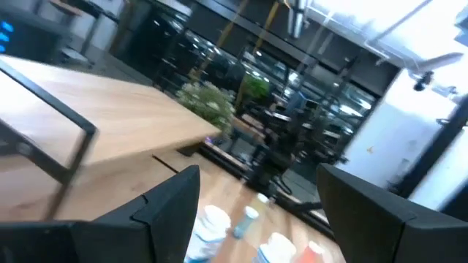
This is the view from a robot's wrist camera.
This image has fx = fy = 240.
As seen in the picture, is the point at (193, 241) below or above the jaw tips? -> below
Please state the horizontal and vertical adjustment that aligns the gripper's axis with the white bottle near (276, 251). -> 5.0 cm to the right, 23.3 cm down
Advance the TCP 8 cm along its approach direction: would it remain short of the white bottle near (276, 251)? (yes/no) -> yes
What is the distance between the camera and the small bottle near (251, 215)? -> 45.2 cm
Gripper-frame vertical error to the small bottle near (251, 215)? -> 24.6 cm down
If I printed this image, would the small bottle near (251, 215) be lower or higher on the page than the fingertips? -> lower
